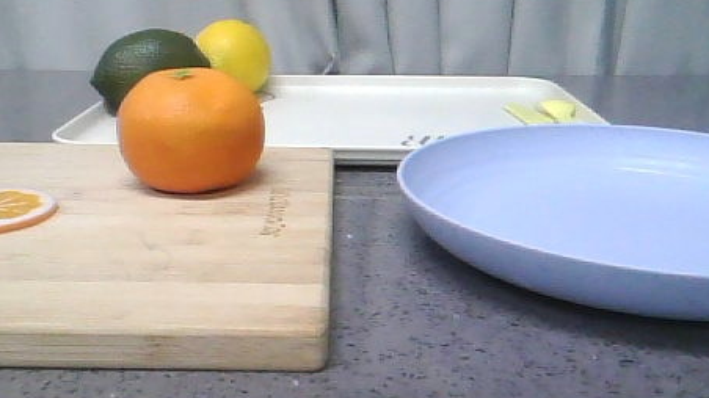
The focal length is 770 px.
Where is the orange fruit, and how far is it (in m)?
(184, 130), 0.362 m
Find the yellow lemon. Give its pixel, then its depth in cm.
(232, 47), 63.8 cm
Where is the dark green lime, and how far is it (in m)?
(134, 57), 0.584 m
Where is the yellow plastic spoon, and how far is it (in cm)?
(559, 110), 60.1 cm
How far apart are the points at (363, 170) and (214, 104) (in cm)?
14.0
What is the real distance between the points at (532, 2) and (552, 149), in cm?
40.8
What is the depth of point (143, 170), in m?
0.374
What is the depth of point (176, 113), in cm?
36.2
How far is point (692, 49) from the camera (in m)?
0.824
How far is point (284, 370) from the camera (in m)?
0.263
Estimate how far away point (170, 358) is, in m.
0.262
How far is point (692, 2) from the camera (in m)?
0.810
